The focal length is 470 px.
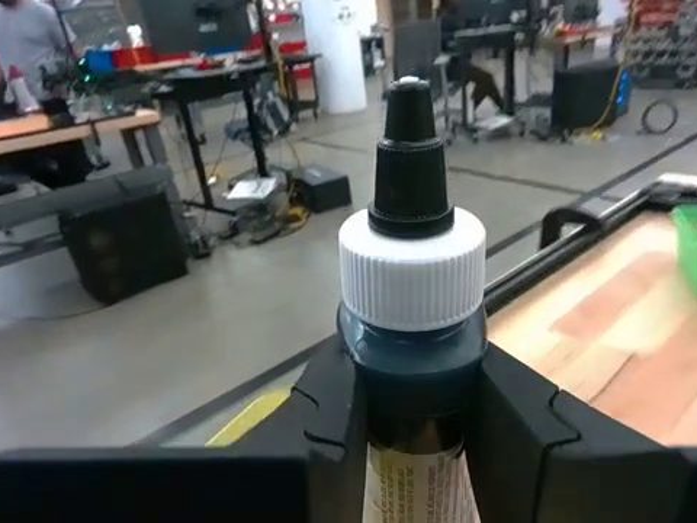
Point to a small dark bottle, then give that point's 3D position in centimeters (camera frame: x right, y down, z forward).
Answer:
(411, 311), at (1.1, 0.9, 8.0)

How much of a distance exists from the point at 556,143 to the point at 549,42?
33.74 inches

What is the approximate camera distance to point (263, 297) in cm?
232.9

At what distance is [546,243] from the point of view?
2.035ft

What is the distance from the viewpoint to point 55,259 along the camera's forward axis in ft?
10.040

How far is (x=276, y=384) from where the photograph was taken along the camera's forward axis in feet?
5.694

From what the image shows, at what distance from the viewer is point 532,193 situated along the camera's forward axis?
3.083m

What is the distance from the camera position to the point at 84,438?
5.345ft

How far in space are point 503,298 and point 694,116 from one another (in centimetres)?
503.7

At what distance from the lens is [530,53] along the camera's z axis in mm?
4001

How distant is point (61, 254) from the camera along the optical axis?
10.221ft

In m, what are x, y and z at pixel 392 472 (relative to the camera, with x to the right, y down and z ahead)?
(0.009, 0.042, 0.092)

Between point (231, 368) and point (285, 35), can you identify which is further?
point (285, 35)

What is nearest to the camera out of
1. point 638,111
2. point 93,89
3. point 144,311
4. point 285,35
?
point 144,311

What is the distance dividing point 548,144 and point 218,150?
9.630 feet

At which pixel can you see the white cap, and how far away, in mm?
(413, 273), 78 mm

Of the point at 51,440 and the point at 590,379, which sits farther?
the point at 51,440

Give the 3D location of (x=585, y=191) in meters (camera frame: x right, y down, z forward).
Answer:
(1.571, -0.465, 3.026)

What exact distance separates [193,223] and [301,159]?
5.728 feet
